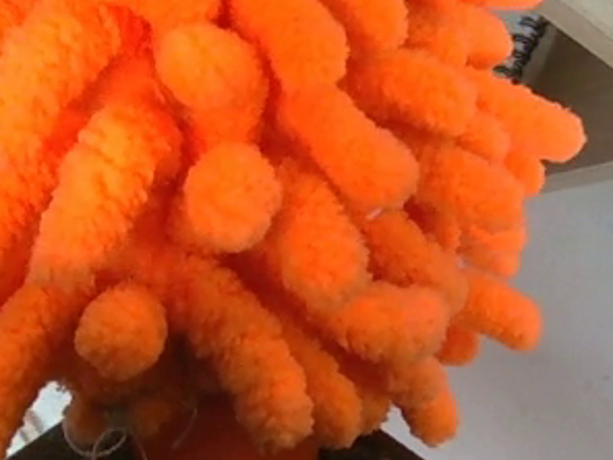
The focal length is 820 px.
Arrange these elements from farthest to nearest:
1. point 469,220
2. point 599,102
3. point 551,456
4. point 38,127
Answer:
point 551,456, point 599,102, point 469,220, point 38,127

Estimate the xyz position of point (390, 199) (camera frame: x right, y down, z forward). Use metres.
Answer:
(0.009, -0.003, 0.087)

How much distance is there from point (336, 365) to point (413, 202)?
0.022m

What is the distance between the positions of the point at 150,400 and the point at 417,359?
0.102ft

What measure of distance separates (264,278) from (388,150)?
0.062 ft

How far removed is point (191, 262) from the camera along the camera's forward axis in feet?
0.284

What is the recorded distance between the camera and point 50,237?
0.257 feet

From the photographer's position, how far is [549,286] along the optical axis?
54.2 centimetres

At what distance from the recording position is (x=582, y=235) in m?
0.556

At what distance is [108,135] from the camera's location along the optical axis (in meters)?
0.079

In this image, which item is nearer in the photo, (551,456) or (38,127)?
(38,127)

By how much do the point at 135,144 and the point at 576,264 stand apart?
0.511 meters

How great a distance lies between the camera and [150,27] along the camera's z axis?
0.082 m

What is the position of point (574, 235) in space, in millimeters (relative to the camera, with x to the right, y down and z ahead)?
(175, 4, 553)

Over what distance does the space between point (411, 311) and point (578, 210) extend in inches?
19.42

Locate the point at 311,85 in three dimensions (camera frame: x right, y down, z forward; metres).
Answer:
(0.000, -0.014, 0.084)

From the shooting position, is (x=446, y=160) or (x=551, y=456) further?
(x=551, y=456)

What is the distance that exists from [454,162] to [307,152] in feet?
0.066

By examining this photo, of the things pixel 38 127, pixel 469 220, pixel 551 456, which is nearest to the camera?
pixel 38 127

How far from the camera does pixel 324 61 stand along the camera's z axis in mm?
83

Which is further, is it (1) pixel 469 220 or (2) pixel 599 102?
(2) pixel 599 102

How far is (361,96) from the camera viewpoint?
9.3 cm

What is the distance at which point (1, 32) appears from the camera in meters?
0.081
